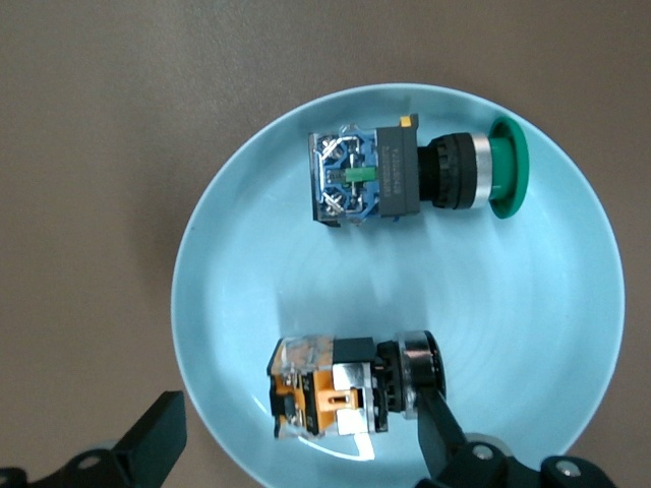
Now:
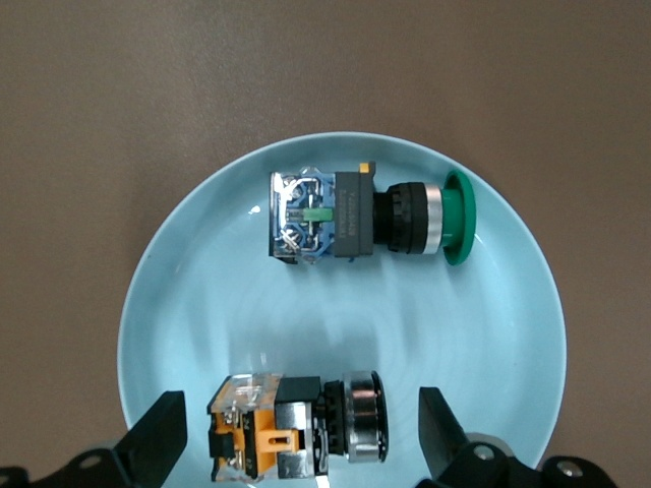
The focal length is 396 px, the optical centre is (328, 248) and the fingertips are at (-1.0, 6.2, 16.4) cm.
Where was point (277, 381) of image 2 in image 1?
[330, 343]
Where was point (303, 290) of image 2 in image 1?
[347, 252]
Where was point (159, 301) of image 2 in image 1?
[206, 271]
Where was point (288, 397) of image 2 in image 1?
[345, 358]
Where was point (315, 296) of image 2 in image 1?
[361, 257]
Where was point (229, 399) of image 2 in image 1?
[286, 361]
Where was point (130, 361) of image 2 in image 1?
[184, 328]
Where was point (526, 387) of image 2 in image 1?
[579, 340]
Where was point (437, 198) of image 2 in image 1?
[486, 149]
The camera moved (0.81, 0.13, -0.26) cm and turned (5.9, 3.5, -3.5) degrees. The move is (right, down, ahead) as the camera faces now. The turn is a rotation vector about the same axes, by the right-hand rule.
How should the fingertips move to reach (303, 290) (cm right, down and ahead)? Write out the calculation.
In image 1: (347, 252)
Lens distortion: small
Without the rotation = (347, 252) rotated by (-5.9, -3.5, 3.5) degrees = (321, 293)
Disparity in x = 321 − 303 = 18 px
Pixels from centre = 321 − 328 = -7 px
Depth = (focal length × move right − pixels from centre × move ahead) / disparity = (396 × 0.81 − (-7) × (-0.26)) / 18 = (320.76 − 1.82) / 18 = 318.94 / 18 = 17.7 cm
Right of the camera = (x − centre x) × depth / focal length = (303 − 328) × 17.7 / 396 = -1.1 cm
Down from the camera = (y − centre y) × depth / focal length = (290 − 248) × 17.7 / 396 = 1.9 cm
Offset = (right, down, depth) − fingertips = (-1.1, 1.9, 17.7) − (-1.0, 6.2, 16.4) = (-0.1, -4.3, 1.3) cm
Between the fingers? no
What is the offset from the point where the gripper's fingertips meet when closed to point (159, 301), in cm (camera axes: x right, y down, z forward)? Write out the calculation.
In image 1: (206, 271)
Lens distortion: small
Without the rotation = (206, 271) rotated by (-5.9, -3.5, 3.5) degrees = (175, 305)
Disparity in x = 175 − 159 = 16 px
Pixels from centre = 175 − 328 = -153 px
Depth = (focal length × move right − pixels from centre × move ahead) / disparity = (396 × 0.81 − (-153) × (-0.26)) / 16 = (320.76 − 39.78) / 16 = 280.98 / 16 = 17.6 cm
Right of the camera = (x − centre x) × depth / focal length = (159 − 328) × 17.6 / 396 = -7.5 cm
Down from the camera = (y − centre y) × depth / focal length = (301 − 248) × 17.6 / 396 = 2.4 cm
Offset = (right, down, depth) − fingertips = (-7.5, 2.4, 17.6) − (-1.0, 6.2, 16.4) = (-6.5, -3.8, 1.2) cm
Between the fingers? no
